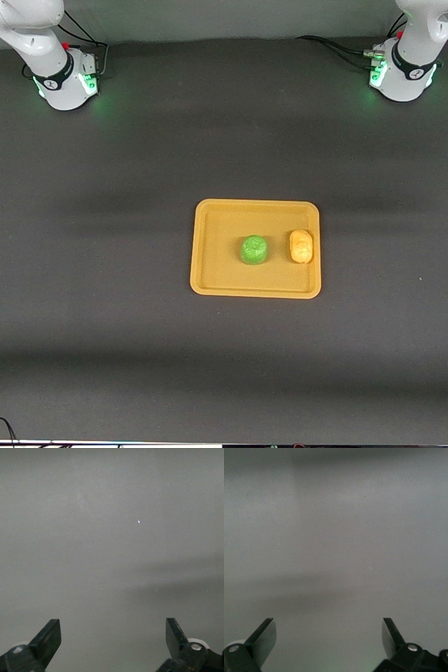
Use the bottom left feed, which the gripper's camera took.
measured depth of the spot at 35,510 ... 20.2in
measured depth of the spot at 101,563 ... 20.6in
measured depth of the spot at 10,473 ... 19.7in
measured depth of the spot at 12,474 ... 19.6in
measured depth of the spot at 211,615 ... 20.5in
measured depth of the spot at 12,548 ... 21.3in
